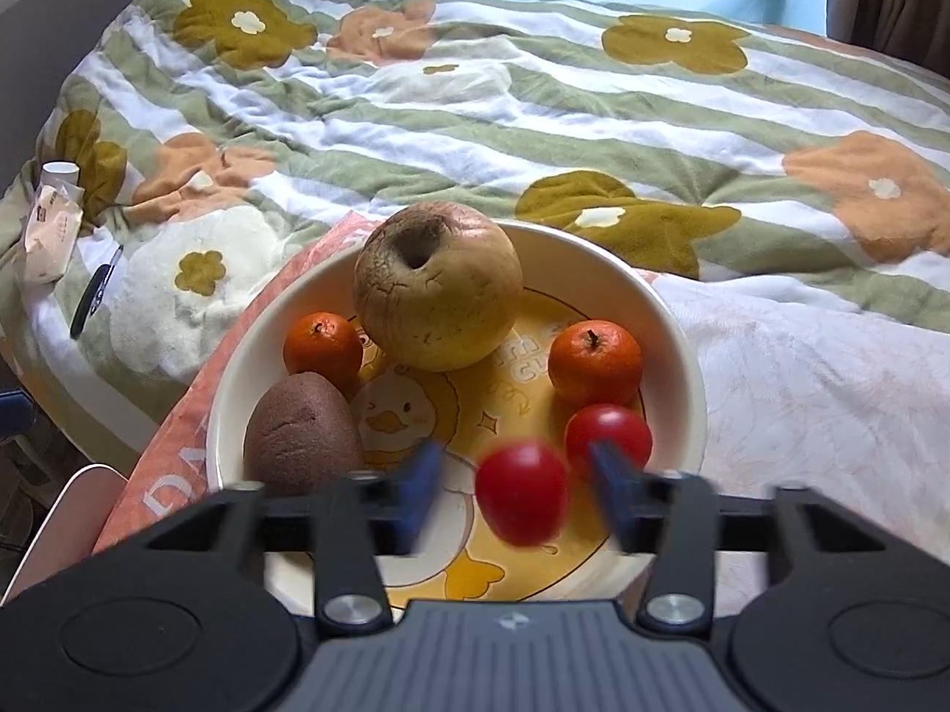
In this photo, the way the red tomato located at (600, 421) must go, left or right, to reach the big yellowish apple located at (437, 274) is left.
Toward the cream plate located at (502, 397), the big yellowish apple located at (437, 274) needs a camera-frame move of 2.4 centimeters right, 5.1 centimeters down and 3.1 centimeters forward.
The vertical direction in the picture that takes the red tomato located at (600, 421) to the big yellowish apple is up.
